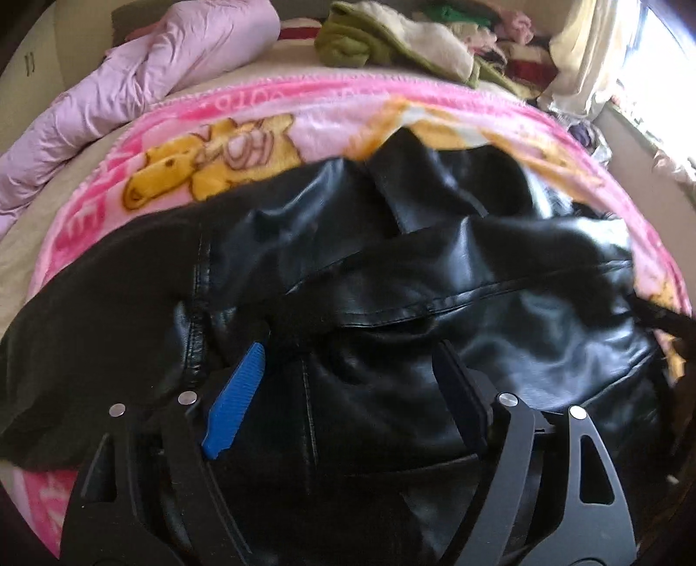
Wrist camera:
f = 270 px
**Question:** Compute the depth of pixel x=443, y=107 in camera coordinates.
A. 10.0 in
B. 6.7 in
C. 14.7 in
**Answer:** C. 14.7 in

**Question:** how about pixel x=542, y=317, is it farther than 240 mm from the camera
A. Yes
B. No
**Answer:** B. No

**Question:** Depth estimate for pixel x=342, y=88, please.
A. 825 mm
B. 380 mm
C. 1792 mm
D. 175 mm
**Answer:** B. 380 mm

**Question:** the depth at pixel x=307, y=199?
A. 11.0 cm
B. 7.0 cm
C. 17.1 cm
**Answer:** C. 17.1 cm

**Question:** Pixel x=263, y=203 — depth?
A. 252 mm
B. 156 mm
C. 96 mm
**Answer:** B. 156 mm

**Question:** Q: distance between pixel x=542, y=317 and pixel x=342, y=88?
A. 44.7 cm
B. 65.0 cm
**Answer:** A. 44.7 cm

